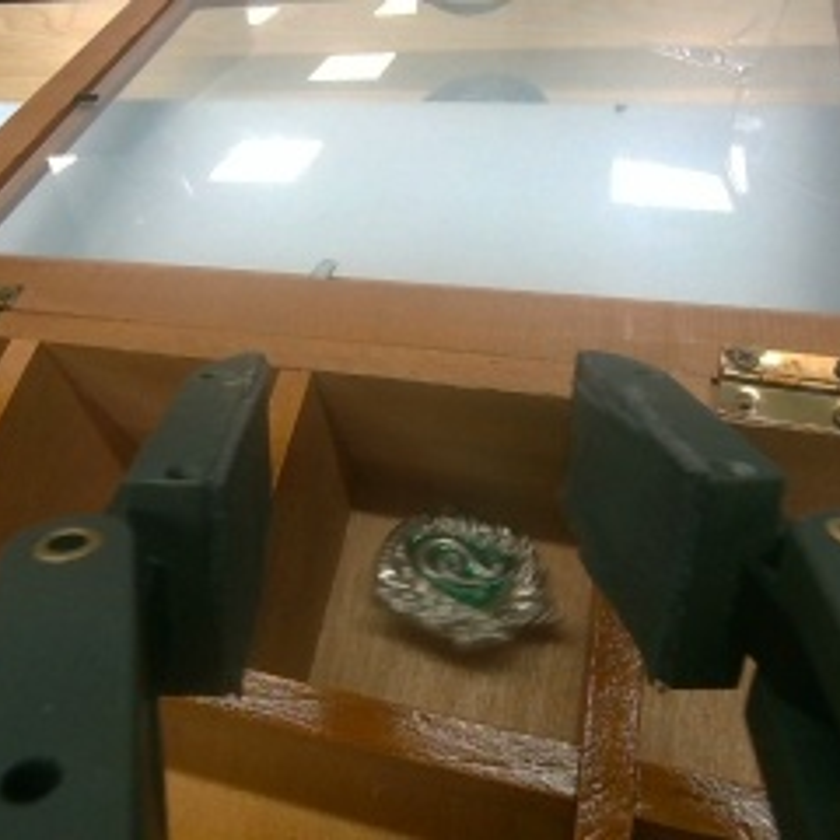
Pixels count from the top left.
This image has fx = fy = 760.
Check the length of the small silvery-green trinket. -> 3.9 centimetres
Measure the width of the small silvery-green trinket from the image. -> 2.6 centimetres
camera to the small silvery-green trinket distance pls -> 16.1 centimetres
